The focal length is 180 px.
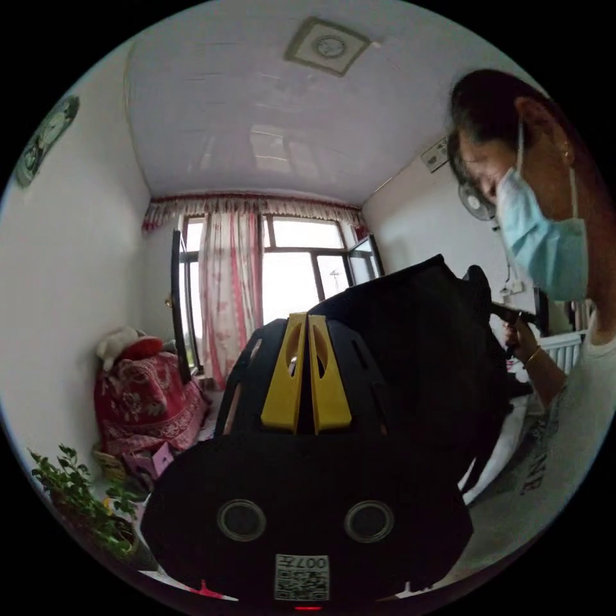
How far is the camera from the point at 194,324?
2101 millimetres

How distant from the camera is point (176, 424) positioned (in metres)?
0.949
